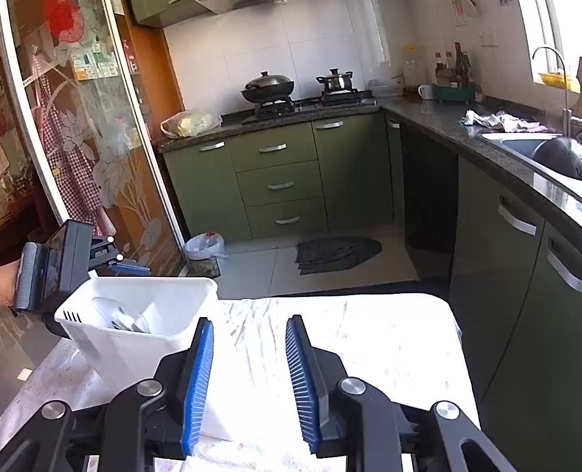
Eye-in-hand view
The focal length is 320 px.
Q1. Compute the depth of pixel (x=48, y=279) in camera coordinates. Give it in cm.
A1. 25.5 centimetres

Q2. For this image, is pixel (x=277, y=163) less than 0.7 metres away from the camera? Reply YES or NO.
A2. NO

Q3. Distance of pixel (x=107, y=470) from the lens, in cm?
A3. 4.3 centimetres

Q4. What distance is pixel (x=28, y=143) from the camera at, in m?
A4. 0.785 metres

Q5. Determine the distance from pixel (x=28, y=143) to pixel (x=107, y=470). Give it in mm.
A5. 1191 millimetres

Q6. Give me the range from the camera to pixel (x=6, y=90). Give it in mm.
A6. 1951 millimetres

